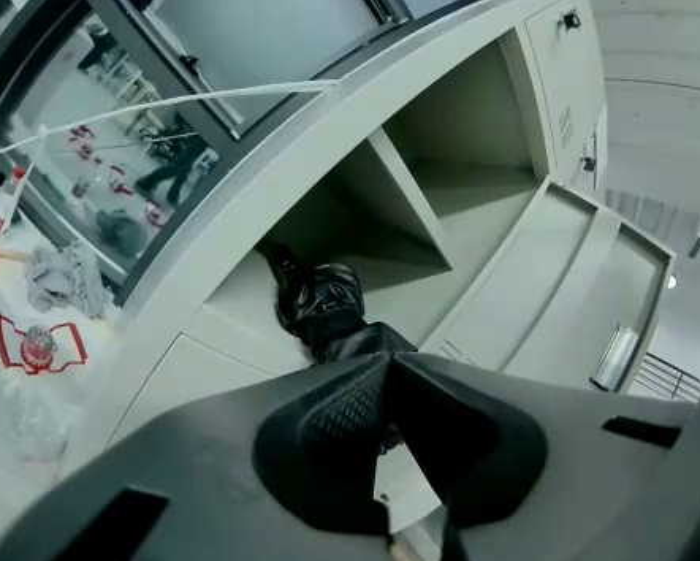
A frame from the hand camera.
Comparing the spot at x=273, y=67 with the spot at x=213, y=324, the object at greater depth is the spot at x=273, y=67.
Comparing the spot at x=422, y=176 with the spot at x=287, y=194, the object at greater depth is the spot at x=422, y=176.
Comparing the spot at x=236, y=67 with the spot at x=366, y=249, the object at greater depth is the spot at x=236, y=67.
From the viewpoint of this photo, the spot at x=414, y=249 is sixteen inches away.
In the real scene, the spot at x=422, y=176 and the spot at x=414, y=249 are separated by nine inches, point to point.
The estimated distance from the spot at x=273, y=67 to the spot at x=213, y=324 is forty-one inches.
